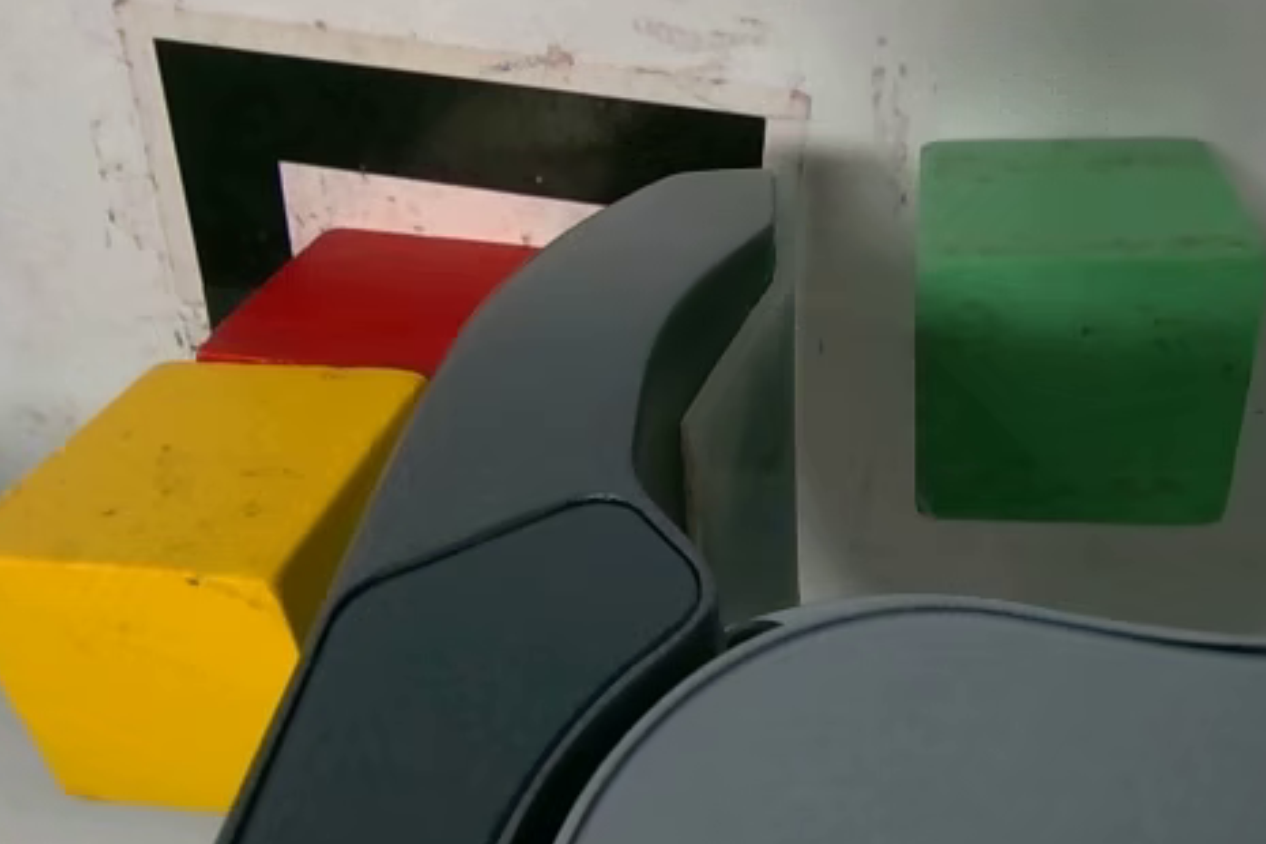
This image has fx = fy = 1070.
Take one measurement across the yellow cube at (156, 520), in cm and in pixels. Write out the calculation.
Actual size ≈ 5.4 cm
Opposite edges: (48, 766), (227, 363)
Size in the image = √((227 − 48)² + (766 − 363)²) = 441 px
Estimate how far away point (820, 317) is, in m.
0.18
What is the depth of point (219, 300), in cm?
19.3
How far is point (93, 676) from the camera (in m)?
0.12
